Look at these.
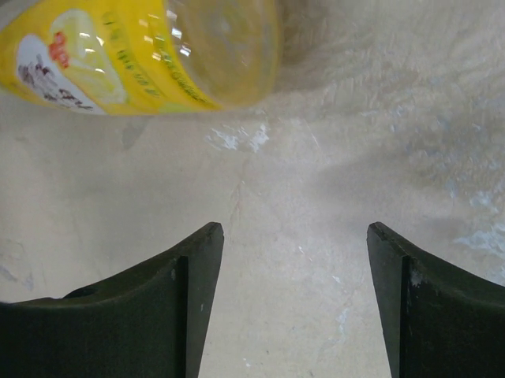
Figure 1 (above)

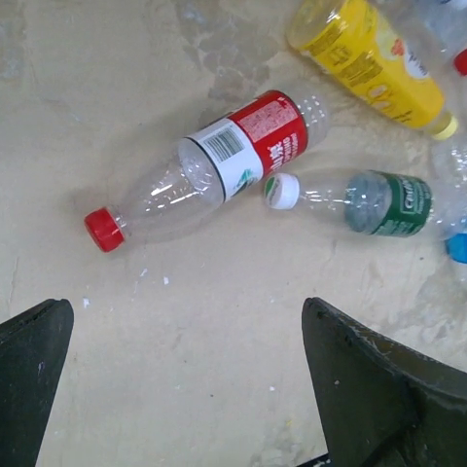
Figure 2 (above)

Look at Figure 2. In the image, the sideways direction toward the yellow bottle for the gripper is right.
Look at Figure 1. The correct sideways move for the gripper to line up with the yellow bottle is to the left.
